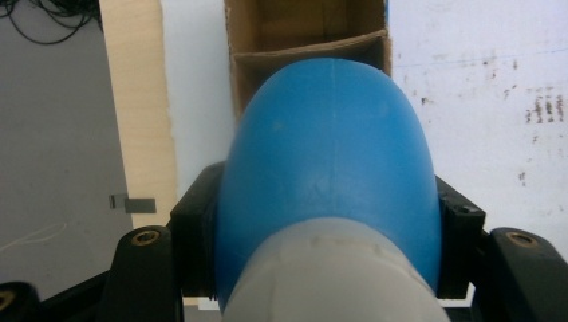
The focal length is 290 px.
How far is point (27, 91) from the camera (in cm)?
108.1
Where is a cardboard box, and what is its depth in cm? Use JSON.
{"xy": [283, 31], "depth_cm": 33.0}
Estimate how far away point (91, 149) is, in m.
1.080
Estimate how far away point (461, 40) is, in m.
0.320
